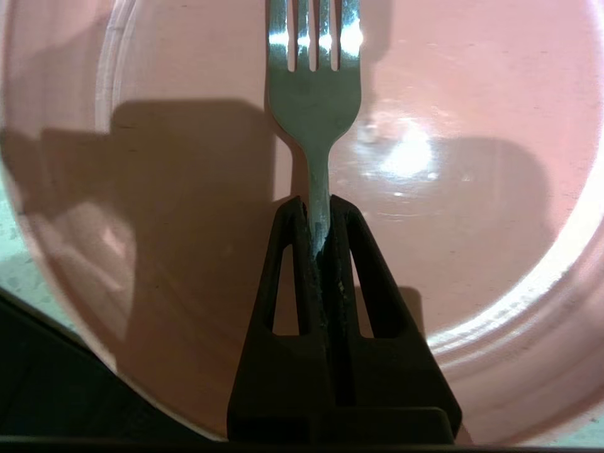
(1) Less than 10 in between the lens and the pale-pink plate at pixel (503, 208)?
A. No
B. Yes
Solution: B
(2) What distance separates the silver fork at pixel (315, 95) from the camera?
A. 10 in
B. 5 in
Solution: B
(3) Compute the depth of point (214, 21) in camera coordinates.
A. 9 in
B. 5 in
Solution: B
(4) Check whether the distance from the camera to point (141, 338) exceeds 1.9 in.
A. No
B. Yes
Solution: B
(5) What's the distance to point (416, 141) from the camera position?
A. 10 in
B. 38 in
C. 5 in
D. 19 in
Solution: C
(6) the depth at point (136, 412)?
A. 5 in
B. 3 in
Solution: A
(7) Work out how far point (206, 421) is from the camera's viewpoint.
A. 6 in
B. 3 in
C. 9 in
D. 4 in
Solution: D
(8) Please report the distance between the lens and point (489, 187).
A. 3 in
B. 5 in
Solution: B
